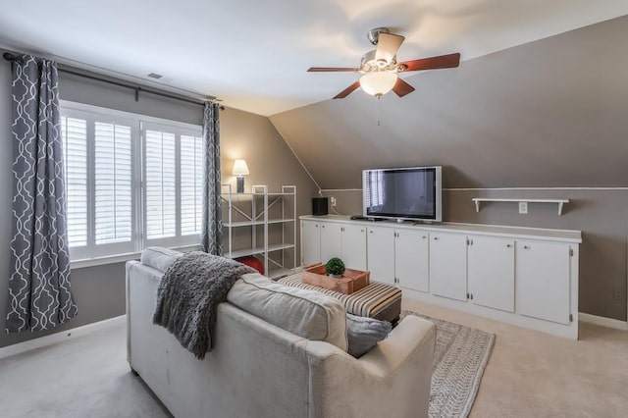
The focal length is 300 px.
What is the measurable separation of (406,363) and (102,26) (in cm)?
289

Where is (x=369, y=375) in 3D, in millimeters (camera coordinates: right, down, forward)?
(207, 622, 1125)

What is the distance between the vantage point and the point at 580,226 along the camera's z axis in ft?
10.4

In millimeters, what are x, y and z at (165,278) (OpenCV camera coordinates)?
(-843, 392, 1706)

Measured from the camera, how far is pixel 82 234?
288cm

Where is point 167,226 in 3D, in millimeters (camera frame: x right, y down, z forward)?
(-1695, 198, 3477)

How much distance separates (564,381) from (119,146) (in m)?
4.31

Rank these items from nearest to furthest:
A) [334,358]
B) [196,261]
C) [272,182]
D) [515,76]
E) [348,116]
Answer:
[334,358] → [196,261] → [515,76] → [348,116] → [272,182]

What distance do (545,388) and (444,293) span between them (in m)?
1.49

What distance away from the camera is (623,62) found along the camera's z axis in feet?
7.16

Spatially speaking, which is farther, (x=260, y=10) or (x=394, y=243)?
(x=394, y=243)

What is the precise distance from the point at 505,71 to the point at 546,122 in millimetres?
686

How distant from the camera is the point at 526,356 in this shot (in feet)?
8.16

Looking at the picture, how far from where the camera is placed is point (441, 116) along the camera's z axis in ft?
10.7

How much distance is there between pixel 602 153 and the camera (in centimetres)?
281

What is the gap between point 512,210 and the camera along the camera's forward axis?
3568 millimetres

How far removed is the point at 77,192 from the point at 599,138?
4.82 meters

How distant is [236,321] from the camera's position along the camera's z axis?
1295 millimetres

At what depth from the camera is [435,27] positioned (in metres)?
2.14

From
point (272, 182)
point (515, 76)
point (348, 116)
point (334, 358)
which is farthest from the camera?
point (272, 182)

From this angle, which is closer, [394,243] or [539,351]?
[539,351]

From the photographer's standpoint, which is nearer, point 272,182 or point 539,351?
point 539,351

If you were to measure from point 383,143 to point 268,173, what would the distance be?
177 cm
